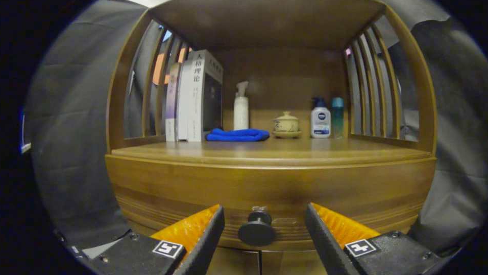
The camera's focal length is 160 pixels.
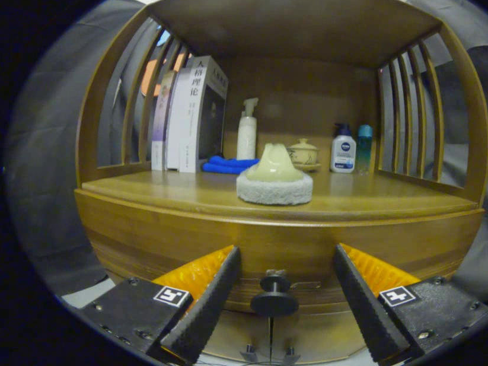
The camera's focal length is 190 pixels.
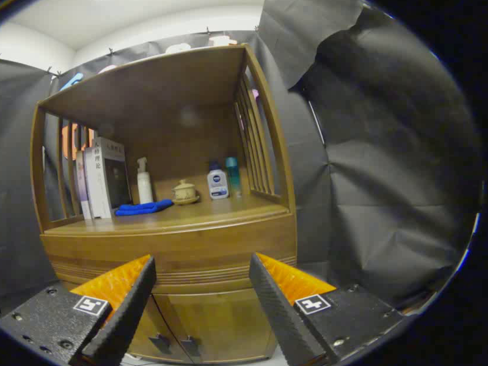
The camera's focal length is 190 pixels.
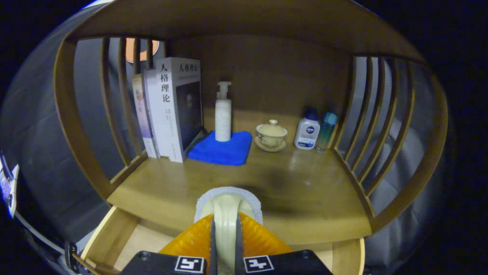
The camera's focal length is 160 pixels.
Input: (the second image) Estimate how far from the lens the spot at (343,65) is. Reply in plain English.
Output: It's 390 mm away.
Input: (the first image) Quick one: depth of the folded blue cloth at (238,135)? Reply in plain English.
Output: The depth is 382 mm.
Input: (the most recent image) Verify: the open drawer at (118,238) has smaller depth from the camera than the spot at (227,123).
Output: yep
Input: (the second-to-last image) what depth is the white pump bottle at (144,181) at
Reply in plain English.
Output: Close to 565 mm.
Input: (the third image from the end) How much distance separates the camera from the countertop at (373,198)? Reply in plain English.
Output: About 167 mm.
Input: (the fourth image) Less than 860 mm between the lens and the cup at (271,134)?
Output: yep
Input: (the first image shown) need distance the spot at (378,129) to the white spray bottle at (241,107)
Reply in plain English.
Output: Somewhere around 386 mm.
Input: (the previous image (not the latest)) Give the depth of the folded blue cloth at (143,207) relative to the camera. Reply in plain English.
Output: I'd estimate 467 mm.
